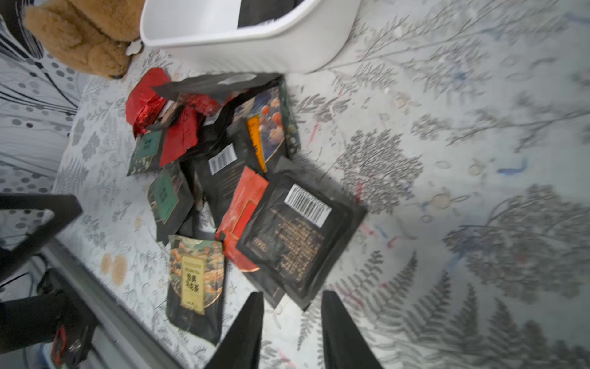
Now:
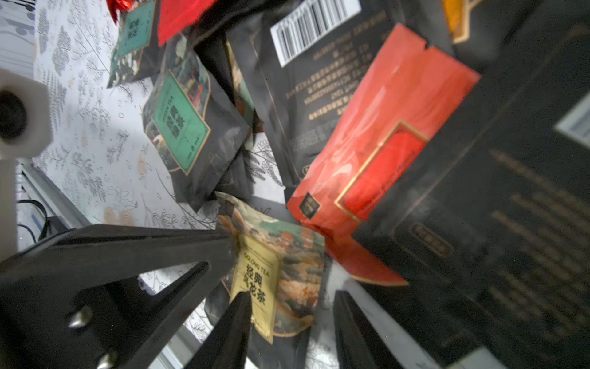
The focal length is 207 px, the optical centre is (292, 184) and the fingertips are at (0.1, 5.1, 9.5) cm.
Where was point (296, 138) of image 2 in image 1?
[219, 204]
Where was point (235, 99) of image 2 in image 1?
[193, 186]
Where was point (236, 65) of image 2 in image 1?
[195, 172]
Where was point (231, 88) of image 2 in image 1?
[193, 180]
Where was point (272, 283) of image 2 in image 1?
[201, 277]
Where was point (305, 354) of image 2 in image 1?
[221, 313]
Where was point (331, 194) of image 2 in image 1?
[229, 229]
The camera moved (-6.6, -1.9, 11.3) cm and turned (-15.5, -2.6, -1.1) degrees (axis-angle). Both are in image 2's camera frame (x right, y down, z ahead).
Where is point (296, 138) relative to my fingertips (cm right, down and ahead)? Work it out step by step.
Match in image 1: (219, 204)
Lens distortion: small
Corrected for the turn = (219, 204) rotated by (15.5, 2.6, 1.1) degrees = (229, 146)
Disparity in x = 229 - 296 = -67 px
Pixels from centre = 229 - 292 = -63 px
Depth = (focal length * move right - pixels from centre * move ahead) / disparity = (207 * (-6.6) - (-63) * 11.3) / (-67) = (-1366.2 - (-711.9)) / (-67) = -654.3 / (-67) = 9.8 cm
Right of the camera ≈ 0.2 cm
Down from the camera ≈ -2.0 cm
From the fingertips = (right, down, depth) - fingertips = (0.2, -2.0, 9.8) - (0.1, 5.1, 9.5) = (0.1, -7.1, 0.3) cm
Between the fingers? no
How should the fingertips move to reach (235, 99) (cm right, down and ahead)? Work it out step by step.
Match in image 1: (193, 186)
Lens distortion: small
Corrected for the turn = (193, 186) rotated by (15.5, 2.6, 1.1) degrees = (202, 127)
Disparity in x = 202 - 235 = -33 px
Pixels from centre = 202 - 292 = -90 px
Depth = (focal length * move right - pixels from centre * move ahead) / disparity = (207 * (-6.6) - (-90) * 11.3) / (-33) = (-1366.2 - (-1017)) / (-33) = -349.2 / (-33) = 10.6 cm
Right of the camera ≈ -2.9 cm
Down from the camera ≈ -4.0 cm
From the fingertips = (right, down, depth) - fingertips = (-2.9, -4.0, 10.6) - (0.1, 5.1, 9.5) = (-3.0, -9.1, 1.1) cm
Between the fingers? no
